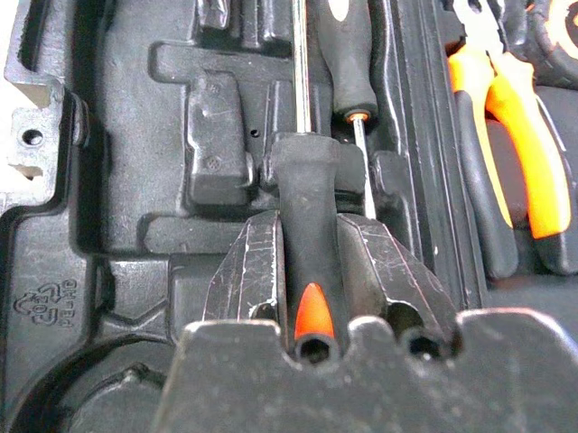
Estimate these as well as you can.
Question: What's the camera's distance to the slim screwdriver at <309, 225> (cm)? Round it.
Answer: Its depth is about 11 cm.

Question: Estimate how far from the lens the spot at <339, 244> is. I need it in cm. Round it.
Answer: That's 10 cm.

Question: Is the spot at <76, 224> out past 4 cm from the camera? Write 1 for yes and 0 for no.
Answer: 1

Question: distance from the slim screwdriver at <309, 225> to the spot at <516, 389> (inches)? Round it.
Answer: It comes to 3 in.

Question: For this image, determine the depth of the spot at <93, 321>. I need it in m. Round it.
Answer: Roughly 0.10 m.

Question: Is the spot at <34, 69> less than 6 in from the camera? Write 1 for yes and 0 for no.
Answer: 1

